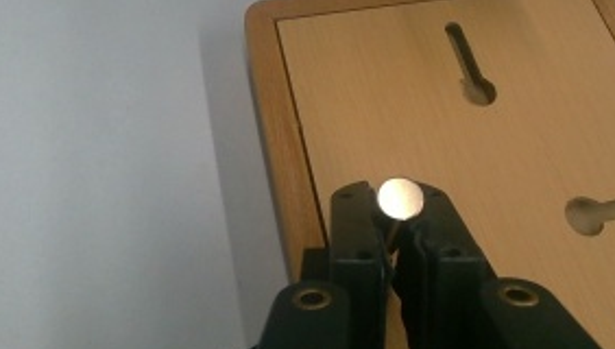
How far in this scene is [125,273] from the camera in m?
0.115

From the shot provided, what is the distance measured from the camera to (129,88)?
138 millimetres

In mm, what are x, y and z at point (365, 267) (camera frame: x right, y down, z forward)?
(9, 14, 71)

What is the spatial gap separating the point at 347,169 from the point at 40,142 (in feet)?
0.248

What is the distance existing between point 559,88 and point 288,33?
7.6 cm

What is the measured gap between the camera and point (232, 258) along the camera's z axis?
12.7cm

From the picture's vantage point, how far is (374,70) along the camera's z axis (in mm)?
126

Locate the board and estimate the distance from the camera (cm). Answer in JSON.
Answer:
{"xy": [539, 145], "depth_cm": 11.4}

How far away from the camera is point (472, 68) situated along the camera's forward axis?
0.421 ft

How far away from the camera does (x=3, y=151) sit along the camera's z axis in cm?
11.7

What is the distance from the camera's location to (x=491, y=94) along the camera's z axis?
0.124 metres

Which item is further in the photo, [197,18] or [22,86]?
[197,18]

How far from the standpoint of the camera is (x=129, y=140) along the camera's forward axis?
131mm

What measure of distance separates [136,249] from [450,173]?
7.8 cm

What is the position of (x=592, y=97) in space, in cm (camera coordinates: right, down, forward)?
(7.8, -2.1, 12.5)

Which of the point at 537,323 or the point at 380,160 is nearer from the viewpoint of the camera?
the point at 537,323

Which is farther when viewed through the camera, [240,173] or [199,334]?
[240,173]

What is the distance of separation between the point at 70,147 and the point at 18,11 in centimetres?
4.3
